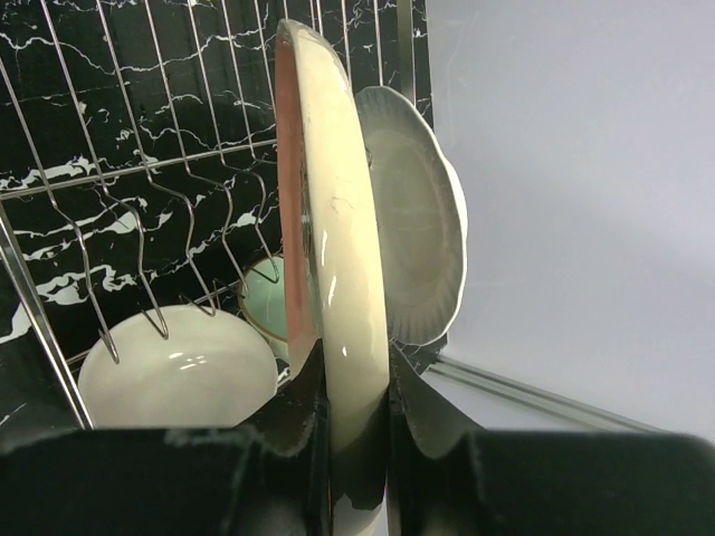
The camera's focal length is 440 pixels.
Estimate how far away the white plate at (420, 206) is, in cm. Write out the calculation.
Actual size ≈ 17.3 cm
Edge pixels: (402, 96), (437, 339)
Size in the image = sqrt((437 - 402)^2 + (339 - 96)^2) = 246 px
Depth = focal length * actual size / size in the image = 440 * 17.3 / 246 = 30.9 cm
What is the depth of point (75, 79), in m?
0.273
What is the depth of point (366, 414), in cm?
7.2
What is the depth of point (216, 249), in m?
0.380
